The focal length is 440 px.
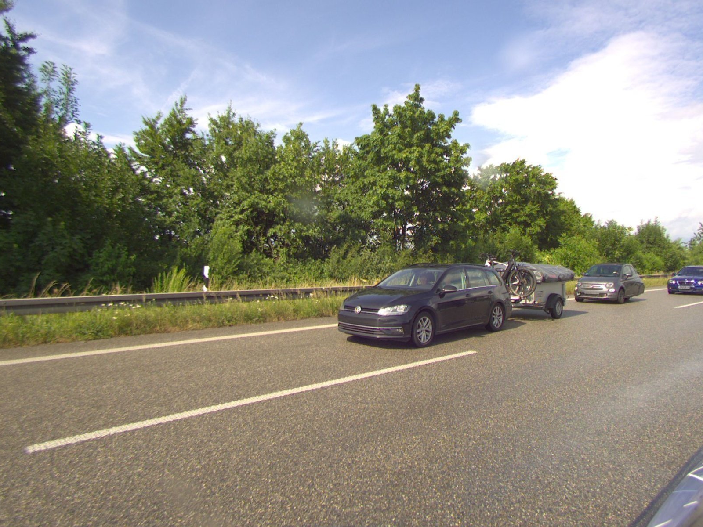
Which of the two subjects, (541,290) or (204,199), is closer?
(541,290)

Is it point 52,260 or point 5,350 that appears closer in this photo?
point 5,350

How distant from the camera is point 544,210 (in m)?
35.2

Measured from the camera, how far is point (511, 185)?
34808mm

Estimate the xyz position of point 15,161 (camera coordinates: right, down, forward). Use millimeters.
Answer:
(-8882, -2584, 11507)

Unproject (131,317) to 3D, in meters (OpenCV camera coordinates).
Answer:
(-4.50, 1.06, 8.93)

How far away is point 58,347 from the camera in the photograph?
24.4 feet

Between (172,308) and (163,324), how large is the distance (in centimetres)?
42

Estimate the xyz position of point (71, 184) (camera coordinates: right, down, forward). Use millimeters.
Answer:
(-7357, -2000, 11438)

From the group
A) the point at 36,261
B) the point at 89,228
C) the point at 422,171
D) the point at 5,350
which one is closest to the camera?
the point at 5,350

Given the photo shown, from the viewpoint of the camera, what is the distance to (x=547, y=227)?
35959 millimetres

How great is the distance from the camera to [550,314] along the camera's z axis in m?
12.4

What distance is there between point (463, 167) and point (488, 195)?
14.2 metres

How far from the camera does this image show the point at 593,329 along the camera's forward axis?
9.50 m

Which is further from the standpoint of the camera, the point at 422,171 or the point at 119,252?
the point at 422,171

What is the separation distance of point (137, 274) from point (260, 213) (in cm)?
884

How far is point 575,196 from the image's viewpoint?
44.5 meters

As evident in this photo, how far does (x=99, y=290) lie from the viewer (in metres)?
10.9

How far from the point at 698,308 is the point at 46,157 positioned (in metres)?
19.8

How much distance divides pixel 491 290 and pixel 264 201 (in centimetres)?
1057

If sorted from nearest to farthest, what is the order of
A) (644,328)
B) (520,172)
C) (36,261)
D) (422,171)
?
(644,328) → (36,261) → (422,171) → (520,172)

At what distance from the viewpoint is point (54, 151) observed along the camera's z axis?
11.7 metres

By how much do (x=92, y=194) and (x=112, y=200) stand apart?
812 millimetres
